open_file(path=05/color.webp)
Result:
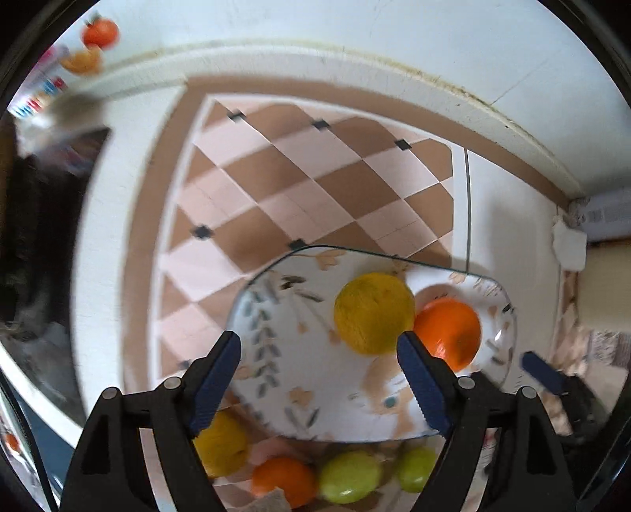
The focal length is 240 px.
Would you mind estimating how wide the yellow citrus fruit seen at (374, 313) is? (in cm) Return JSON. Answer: {"estimate_cm": 5.3}
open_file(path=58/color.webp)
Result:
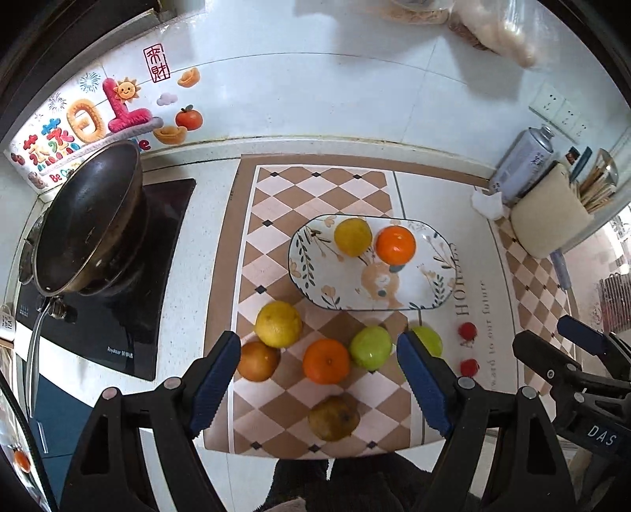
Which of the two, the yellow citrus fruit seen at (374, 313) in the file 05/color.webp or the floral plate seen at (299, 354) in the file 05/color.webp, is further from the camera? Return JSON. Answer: {"estimate": "floral plate"}
